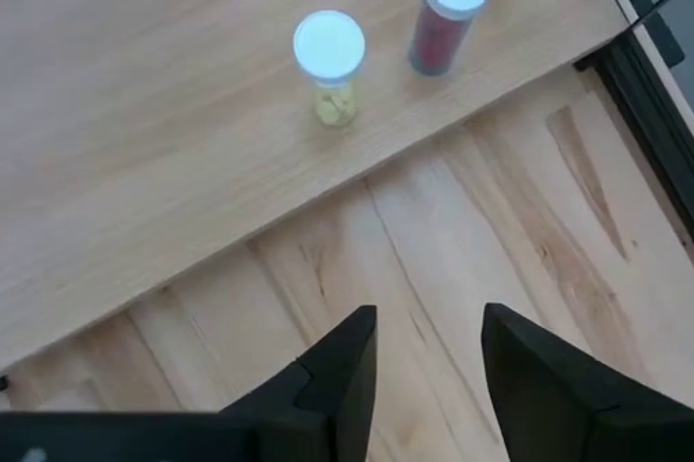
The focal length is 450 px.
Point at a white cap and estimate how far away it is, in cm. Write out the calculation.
Position in the image: (330, 38)
Edges: (293, 47), (364, 47)
Apparent span = 364 − 293 = 71 px
Physical span ≈ 2.6 cm
Depth = focal length × physical span / apparent span = 450 × 2.6 / 71 = 16.5 cm
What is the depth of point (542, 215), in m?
0.28
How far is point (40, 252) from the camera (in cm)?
20.7
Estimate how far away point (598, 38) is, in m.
0.24
